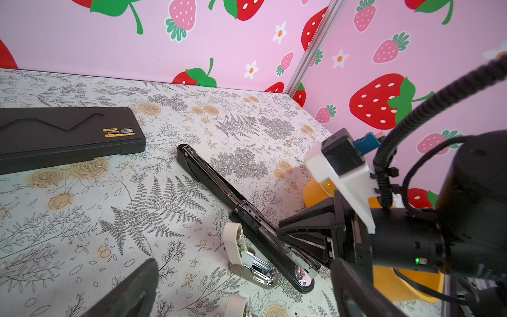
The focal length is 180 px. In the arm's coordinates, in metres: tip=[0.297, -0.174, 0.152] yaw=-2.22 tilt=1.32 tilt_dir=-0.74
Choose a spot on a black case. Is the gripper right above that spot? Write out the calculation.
Black case: pixel (46, 136)
Where the gripper would land: below the image
Gap right in the image ≈ -0.231 m
Gap up in the image ≈ 0.161 m
Image right, in the arm's axes = (cos(yaw), sin(yaw)) = (cos(-2.22), sin(-2.22)) = (-0.605, -0.797)
Image up, in the arm's axes = (-sin(yaw), cos(yaw)) = (0.797, -0.605)
Move = gap right * image right + gap up * image up = -0.231 * (-0.605, -0.797) + 0.161 * (0.797, -0.605) = (0.268, 0.087) m
New position = tip + move = (0.297, -0.174) + (0.268, 0.087) = (0.565, -0.087) m
Length of the move = sqrt(0.268^2 + 0.087^2) = 0.282 m
Lined up (within 0.02 m)? 0.282 >= 0.02, so no
